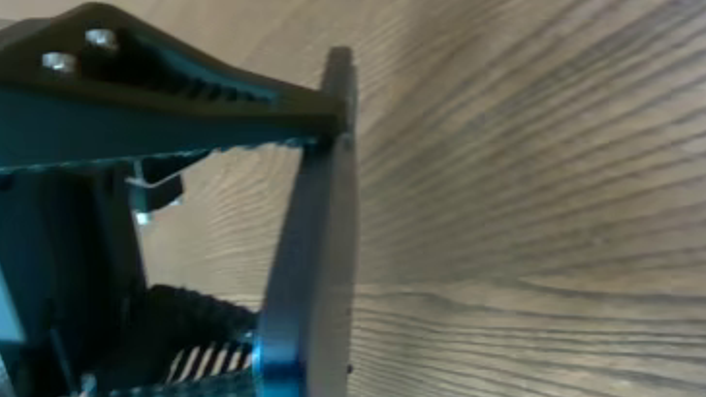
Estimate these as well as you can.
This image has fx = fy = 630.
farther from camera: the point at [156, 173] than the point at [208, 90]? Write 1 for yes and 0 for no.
1
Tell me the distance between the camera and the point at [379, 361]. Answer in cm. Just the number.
39.2
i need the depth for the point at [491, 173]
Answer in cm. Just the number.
30.5
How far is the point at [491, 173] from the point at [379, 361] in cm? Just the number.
15.3
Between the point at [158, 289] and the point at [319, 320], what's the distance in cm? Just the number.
12.7
